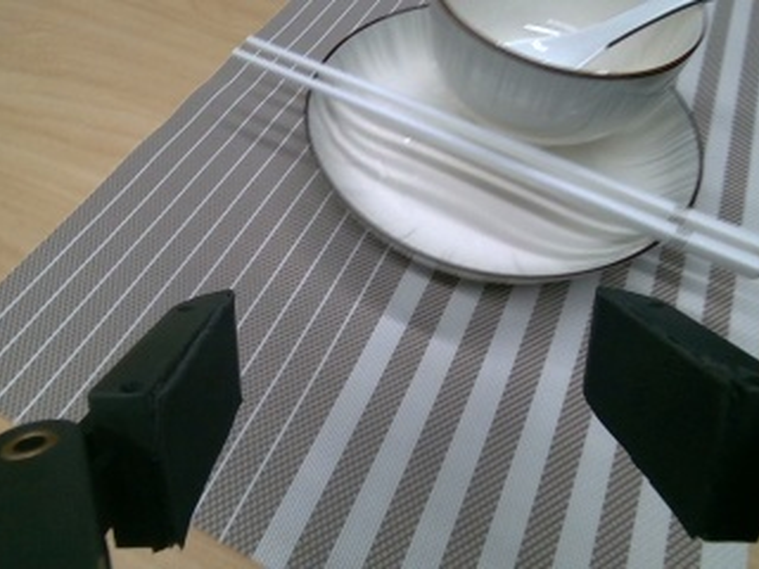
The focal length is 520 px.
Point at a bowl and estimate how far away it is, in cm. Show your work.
Location: (560, 105)
Opposite edges: (439, 72), (679, 72)
Size in the image = 679 − 439 = 240 px
Real size ≈ 9.5 cm
Distance from the camera = focal length × real size ÷ size in the image = 520 × 9.5 ÷ 240 = 20.6 cm
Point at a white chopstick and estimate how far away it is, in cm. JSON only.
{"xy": [715, 240], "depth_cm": 20.2}
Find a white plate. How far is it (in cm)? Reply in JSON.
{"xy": [430, 202], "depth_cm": 24.3}
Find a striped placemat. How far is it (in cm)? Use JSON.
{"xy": [421, 454], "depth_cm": 18.9}
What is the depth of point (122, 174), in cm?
25.2
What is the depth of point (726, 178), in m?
0.266
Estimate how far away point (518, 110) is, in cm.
21.0
